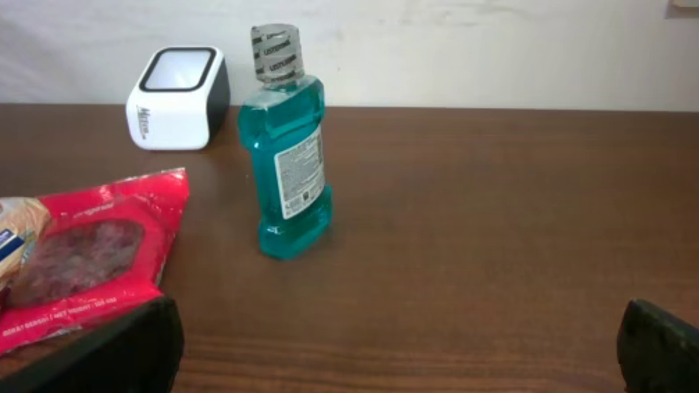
The sideways correction needed to align the end effector with the blue bottle is 7.8 cm left.
Ignoring sideways offset, the blue bottle is ahead of the fingertips along the tool axis by 21.4 cm.
